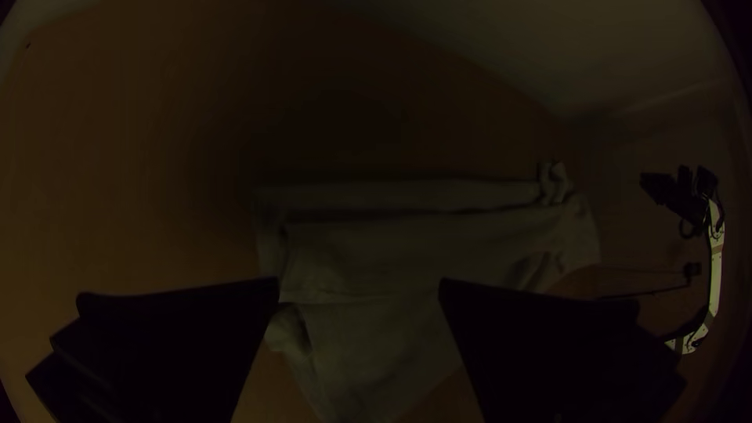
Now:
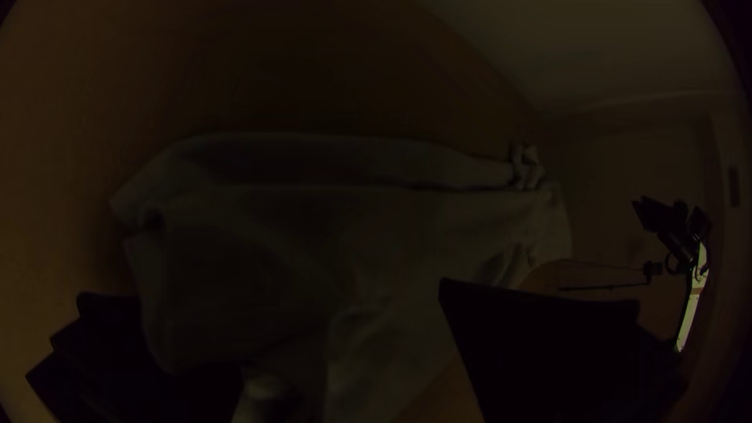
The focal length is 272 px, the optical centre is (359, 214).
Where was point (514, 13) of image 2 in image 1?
[524, 48]
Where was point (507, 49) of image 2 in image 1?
[526, 79]
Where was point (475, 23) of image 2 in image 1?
[493, 62]
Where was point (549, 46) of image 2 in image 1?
[563, 69]
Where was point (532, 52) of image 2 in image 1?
[549, 77]
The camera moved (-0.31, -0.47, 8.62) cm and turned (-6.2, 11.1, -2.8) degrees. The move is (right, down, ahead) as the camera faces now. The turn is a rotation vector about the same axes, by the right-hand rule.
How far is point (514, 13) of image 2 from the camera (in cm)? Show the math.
In image 1: (524, 48)
Lens distortion: too large to triangulate
Depth by eye ≈ 29.7 cm
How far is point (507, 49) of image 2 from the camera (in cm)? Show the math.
In image 1: (526, 79)
Lens distortion: too large to triangulate
Depth by eye ≈ 42.0 cm
